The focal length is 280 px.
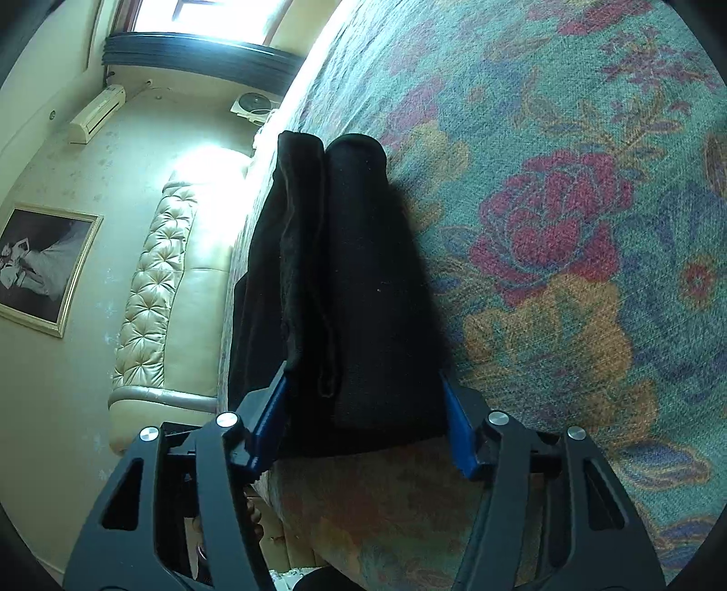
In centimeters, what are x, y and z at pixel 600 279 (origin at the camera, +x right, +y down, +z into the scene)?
(7.4, -0.5, 6.4)

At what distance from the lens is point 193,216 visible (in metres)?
1.348

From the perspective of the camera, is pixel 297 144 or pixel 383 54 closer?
pixel 297 144

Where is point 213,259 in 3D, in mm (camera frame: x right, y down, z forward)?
(-768, -177, 1279)

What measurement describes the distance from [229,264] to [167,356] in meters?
0.557

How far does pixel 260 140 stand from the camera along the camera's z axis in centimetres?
169.2

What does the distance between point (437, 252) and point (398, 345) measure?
0.170 ft

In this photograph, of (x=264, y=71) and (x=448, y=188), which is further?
(x=264, y=71)

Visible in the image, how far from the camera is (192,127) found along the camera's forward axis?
1.960 meters

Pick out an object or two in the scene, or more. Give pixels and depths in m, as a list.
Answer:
- pants (355, 282): 0.119 m

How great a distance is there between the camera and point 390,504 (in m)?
0.133

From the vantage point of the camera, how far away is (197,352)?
1063 mm

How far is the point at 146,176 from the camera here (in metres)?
1.560

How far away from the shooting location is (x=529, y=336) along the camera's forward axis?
0.281 ft

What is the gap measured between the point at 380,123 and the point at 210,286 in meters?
1.268

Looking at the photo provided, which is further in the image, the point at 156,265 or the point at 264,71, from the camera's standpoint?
the point at 264,71

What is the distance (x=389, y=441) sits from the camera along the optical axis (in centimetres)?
10.1

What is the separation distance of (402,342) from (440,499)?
84mm
